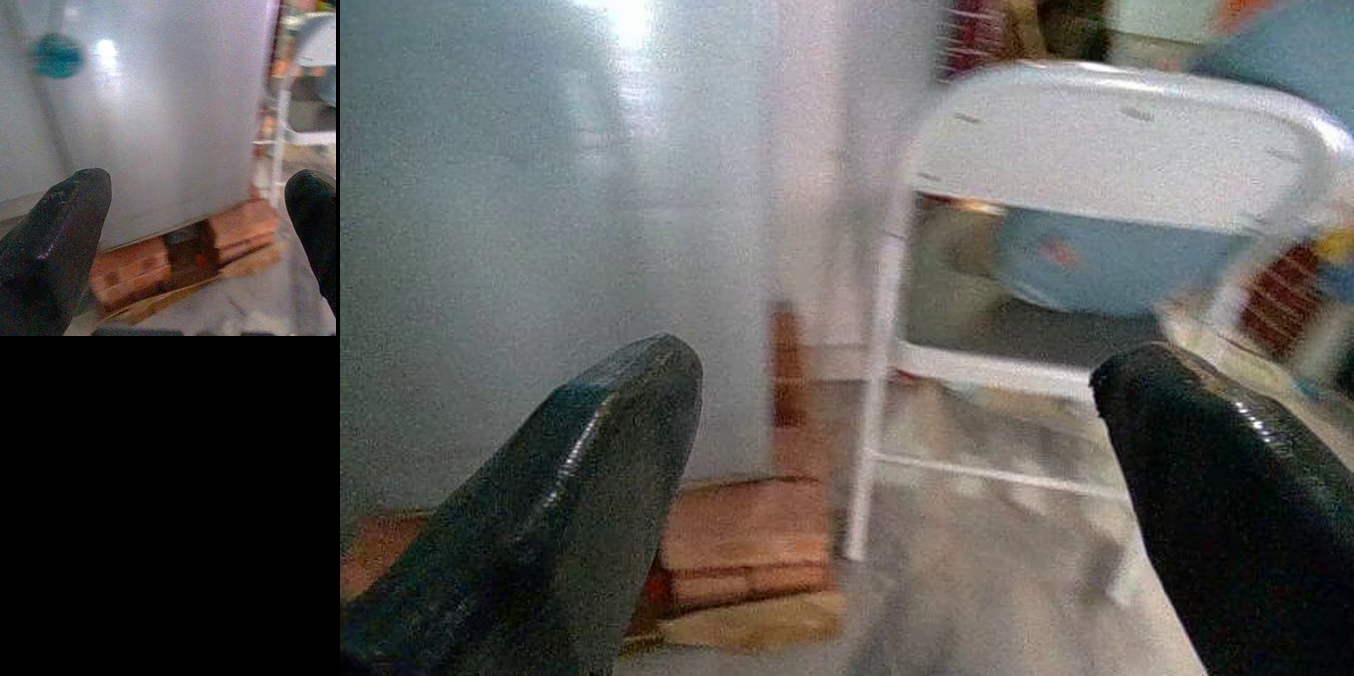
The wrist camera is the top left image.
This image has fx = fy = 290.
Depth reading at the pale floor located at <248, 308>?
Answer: 32.4 inches
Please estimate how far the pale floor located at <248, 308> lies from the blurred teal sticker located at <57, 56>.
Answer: 31.5 inches
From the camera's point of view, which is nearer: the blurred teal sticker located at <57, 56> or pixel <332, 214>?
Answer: pixel <332, 214>
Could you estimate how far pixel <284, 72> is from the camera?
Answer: 30.9 inches
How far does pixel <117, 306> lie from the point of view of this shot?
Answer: 33.1 inches
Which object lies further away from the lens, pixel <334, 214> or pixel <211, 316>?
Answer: pixel <211, 316>
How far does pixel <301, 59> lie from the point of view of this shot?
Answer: 28.4 inches
